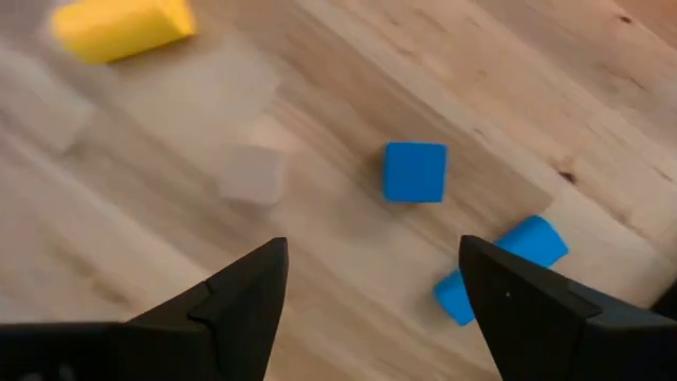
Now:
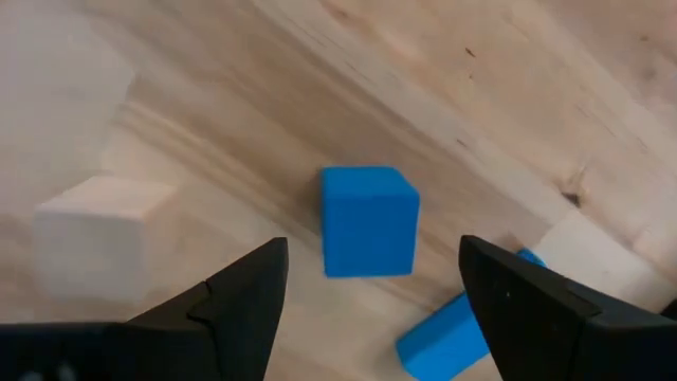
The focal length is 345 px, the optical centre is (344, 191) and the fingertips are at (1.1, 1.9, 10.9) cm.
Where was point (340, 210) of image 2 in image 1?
[396, 162]
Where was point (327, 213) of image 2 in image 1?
[388, 165]
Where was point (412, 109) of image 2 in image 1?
[445, 108]
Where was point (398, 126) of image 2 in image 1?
[437, 119]
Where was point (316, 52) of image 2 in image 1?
[388, 73]
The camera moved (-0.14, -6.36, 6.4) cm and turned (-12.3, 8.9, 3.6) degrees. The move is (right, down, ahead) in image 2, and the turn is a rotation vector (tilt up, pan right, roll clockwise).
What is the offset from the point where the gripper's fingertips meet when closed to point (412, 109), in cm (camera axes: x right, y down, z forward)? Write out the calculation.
In image 1: (445, 108)
Lens distortion: small
With the camera's turn undone = (445, 108) rotated by (12.3, -8.9, -3.6) degrees = (386, 23)
Shift in y = 23 - 109 = -86 px
Pixels from centre = 23 - 191 = -168 px
Depth = (focal length · move down - pixels from centre · move ahead) / shift = (345 · (-6.36) - (-168) · 6.4) / (-86) = (-2194.2 - (-1075.2)) / (-86) = -1119 / (-86) = 13.0 cm
Right of the camera = (x - centre x) · depth / focal length = (412 - 344) · 13.0 / 345 = 2.6 cm
Down from the camera = (y - centre y) · depth / focal length = (109 - 191) · 13.0 / 345 = -3.1 cm
From the fingertips = (right, down, depth) - fingertips = (2.6, -3.1, 13.0) - (1.1, 1.9, 10.9) = (1.5, -5.0, 2.1) cm
Between the fingers? no
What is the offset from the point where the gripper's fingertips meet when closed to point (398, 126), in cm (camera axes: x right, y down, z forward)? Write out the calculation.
In image 1: (437, 119)
Lens distortion: small
With the camera's turn undone = (437, 119) rotated by (12.3, -8.9, -3.6) degrees = (379, 36)
Shift in y = 36 - 126 = -90 px
Pixels from centre = 36 - 191 = -155 px
Depth = (focal length · move down - pixels from centre · move ahead) / shift = (345 · (-6.36) - (-155) · 6.4) / (-90) = (-2194.2 - (-992)) / (-90) = -1202.2 / (-90) = 13.4 cm
Right of the camera = (x - centre x) · depth / focal length = (398 - 344) · 13.4 / 345 = 2.1 cm
Down from the camera = (y - centre y) · depth / focal length = (126 - 191) · 13.4 / 345 = -2.5 cm
From the fingertips = (right, down, depth) - fingertips = (2.1, -2.5, 13.4) - (1.1, 1.9, 10.9) = (1.0, -4.4, 2.5) cm
Between the fingers? no
